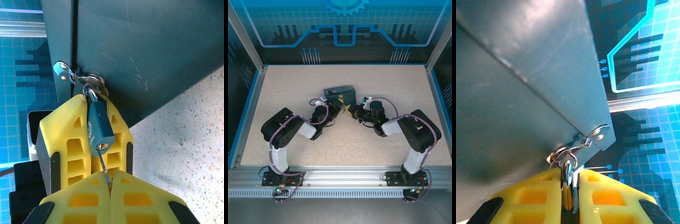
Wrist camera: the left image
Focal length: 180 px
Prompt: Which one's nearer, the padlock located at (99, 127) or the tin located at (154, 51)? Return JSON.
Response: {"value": "tin"}

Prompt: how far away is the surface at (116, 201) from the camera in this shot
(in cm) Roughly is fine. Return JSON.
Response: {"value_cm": 6}

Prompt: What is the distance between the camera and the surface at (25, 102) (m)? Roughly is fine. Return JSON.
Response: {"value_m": 0.67}

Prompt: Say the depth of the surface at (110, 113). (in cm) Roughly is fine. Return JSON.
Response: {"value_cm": 11}

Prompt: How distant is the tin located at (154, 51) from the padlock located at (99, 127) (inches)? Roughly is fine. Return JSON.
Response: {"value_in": 2}

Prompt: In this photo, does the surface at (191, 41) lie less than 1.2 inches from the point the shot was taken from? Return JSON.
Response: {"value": false}

